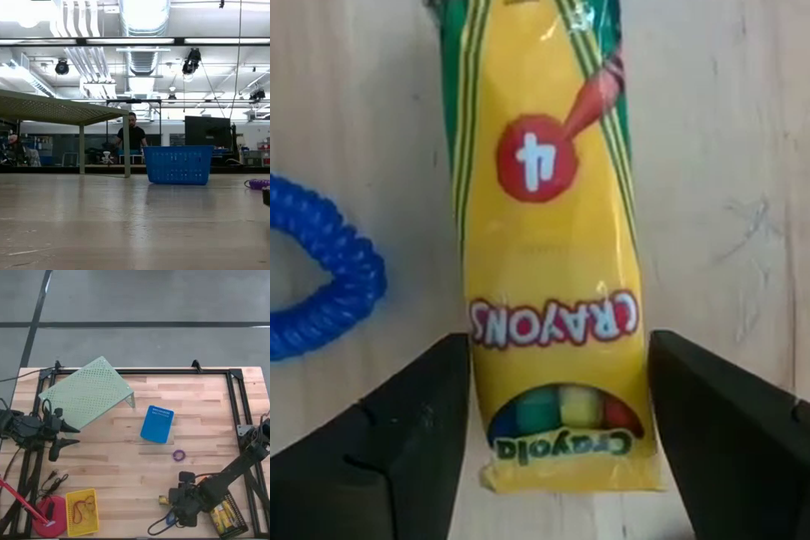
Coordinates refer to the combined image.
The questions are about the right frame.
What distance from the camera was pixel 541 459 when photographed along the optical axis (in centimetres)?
10.1

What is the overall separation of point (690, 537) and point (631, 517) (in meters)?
0.014

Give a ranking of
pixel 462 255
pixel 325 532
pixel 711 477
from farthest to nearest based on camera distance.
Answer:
1. pixel 462 255
2. pixel 711 477
3. pixel 325 532

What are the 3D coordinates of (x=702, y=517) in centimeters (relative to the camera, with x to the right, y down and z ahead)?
(2.6, 3.9, 8.6)

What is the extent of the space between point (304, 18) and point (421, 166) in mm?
41

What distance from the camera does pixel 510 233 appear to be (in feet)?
0.324

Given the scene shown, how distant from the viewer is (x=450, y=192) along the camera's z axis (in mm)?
117

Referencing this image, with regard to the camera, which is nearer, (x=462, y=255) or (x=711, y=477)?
(x=711, y=477)

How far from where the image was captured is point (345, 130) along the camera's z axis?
11.6cm

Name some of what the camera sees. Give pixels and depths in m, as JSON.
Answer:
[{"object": "yellow crayon pack", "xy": [547, 225], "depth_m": 0.097}]

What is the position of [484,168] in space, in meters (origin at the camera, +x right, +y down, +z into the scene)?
(-0.010, -0.019, 0.099)

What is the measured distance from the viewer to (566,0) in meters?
0.094

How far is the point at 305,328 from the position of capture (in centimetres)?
11.2

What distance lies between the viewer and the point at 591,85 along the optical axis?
0.096 metres

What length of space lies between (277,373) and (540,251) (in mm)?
68

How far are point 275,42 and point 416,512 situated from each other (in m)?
0.102

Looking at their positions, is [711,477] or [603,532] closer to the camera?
[711,477]

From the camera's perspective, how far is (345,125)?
11.6 centimetres
